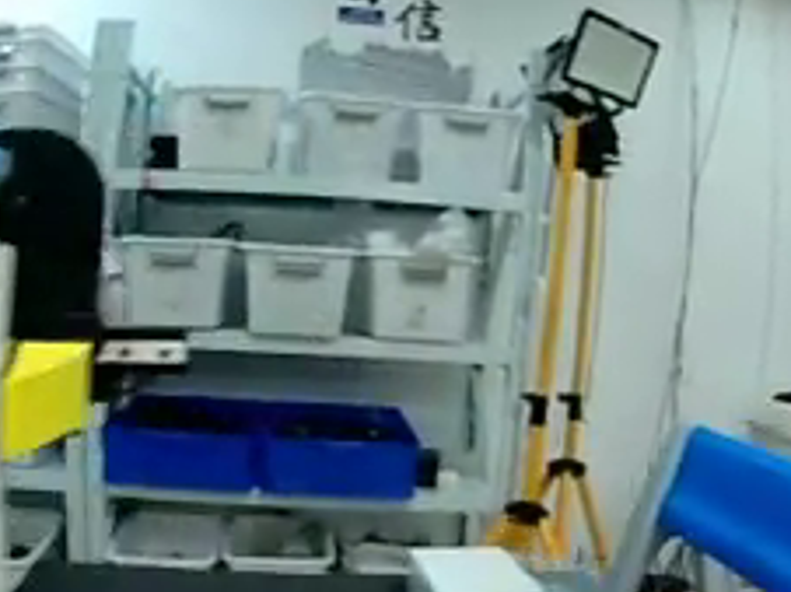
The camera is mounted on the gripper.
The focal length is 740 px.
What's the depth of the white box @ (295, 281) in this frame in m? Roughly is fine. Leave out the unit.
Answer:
1.8
